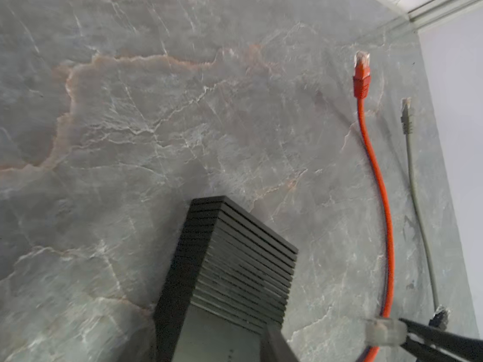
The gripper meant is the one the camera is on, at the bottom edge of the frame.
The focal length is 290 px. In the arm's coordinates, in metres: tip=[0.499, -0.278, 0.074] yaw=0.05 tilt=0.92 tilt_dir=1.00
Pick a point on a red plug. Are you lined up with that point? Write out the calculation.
Red plug: pixel (366, 65)
Where the gripper would land if lowered straight down: (128, 320)
Offset right in the picture: about 0.198 m
Offset up in the picture: about 0.182 m
Picture right, in the arm's axes = (cos(yaw), sin(yaw)) = (cos(0.05), sin(0.05)) = (0.999, 0.050)
Picture up, in the arm's axes = (-sin(yaw), cos(yaw)) = (-0.050, 0.999)
Move = offset right * picture right + offset up * picture up = 0.198 * (0.999, 0.050) + 0.182 * (-0.050, 0.999) = (0.189, 0.192) m
New position = tip + move = (0.499, -0.278) + (0.189, 0.192) = (0.688, -0.086) m
Length of the move = sqrt(0.189^2 + 0.192^2) = 0.269 m
Lined up (within 0.02 m)? 0.269 >= 0.02, so no
